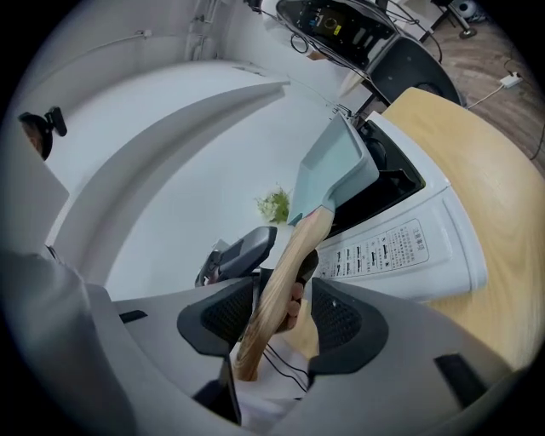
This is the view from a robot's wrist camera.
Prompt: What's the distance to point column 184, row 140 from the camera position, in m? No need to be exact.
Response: The camera is 0.53 m from point column 184, row 140.

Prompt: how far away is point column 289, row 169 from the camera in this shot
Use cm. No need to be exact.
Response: Looks like 71 cm.

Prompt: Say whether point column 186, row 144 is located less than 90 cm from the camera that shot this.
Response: yes

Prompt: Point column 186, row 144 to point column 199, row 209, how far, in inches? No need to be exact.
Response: Best guess: 16 in.

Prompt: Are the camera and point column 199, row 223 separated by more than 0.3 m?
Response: yes

